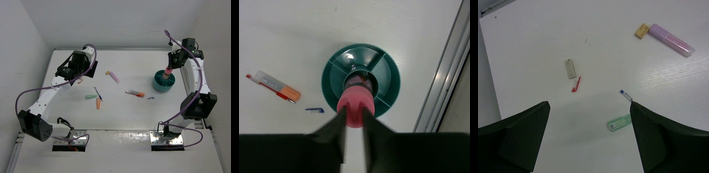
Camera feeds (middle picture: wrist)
- How far is the pink-red marker at (355, 99) from where the picture was taken? Measure in centimeters. Leave out the unit.
= 14.1
- how far is the small round teal cup at (325, 77) in front of gripper along the direction its pointing
Measure in centimeters. Leave out the unit.
= 11.7
- distance from fingertips to the red-orange pen at (275, 86)? Measure in centimeters. Leave out the unit.
= 29.9
